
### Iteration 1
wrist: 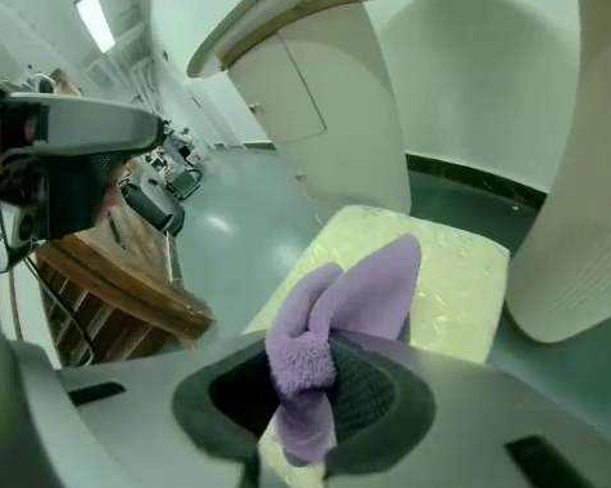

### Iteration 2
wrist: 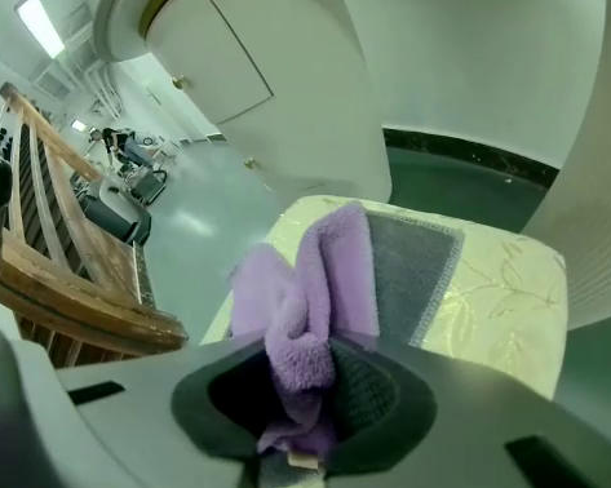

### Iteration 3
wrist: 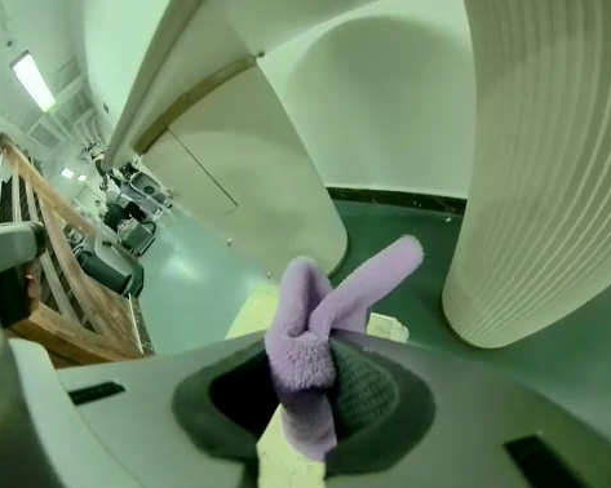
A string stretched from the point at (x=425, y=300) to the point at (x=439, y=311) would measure 6.0 cm.
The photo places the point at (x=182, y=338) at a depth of 97.5 cm.
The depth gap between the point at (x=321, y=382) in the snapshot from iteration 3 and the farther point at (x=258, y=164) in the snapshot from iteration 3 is 32.3 cm.
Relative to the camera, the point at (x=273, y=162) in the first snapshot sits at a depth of 174.5 cm.
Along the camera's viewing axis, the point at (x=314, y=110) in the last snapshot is 64.3 cm out.
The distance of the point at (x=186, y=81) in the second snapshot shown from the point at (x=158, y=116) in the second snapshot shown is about 348.8 cm.
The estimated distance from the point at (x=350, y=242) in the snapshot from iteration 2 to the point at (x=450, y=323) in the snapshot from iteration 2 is 7.4 cm.
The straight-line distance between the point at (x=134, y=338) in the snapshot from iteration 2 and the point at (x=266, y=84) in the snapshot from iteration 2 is 89.2 cm.
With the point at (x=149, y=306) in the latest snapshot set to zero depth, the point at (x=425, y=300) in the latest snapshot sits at -75.3 cm.
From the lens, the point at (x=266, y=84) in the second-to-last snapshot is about 25.1 cm away.
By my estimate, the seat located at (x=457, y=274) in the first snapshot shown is 17.1 cm from the camera.
